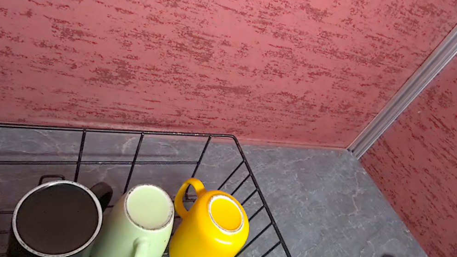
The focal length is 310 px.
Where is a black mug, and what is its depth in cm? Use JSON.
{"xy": [57, 213], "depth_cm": 30.5}
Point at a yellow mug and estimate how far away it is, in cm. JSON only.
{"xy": [207, 242], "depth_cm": 37.1}
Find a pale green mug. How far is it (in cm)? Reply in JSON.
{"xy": [130, 242], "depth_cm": 32.6}
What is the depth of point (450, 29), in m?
0.77
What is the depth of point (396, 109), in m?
0.88
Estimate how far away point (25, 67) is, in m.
0.47
